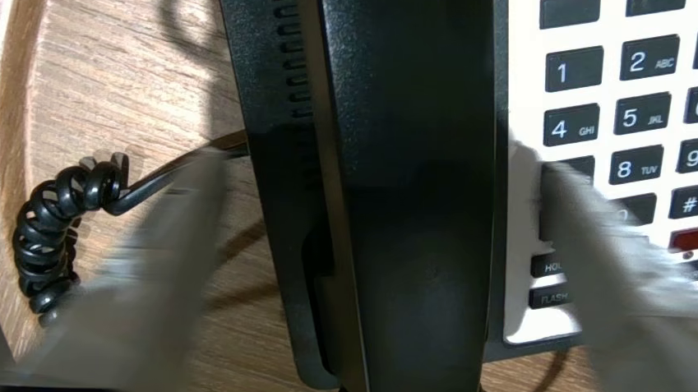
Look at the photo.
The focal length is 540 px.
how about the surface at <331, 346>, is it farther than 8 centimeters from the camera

yes

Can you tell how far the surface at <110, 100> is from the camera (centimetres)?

17.8 centimeters

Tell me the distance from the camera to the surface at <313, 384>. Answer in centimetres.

17.8 centimeters

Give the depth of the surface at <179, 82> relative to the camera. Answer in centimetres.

17.8 centimeters

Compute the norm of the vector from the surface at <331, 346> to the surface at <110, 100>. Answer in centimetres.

10.9 centimeters

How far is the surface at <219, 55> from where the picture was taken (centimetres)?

17.6 centimeters

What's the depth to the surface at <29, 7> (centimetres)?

16.6 centimeters

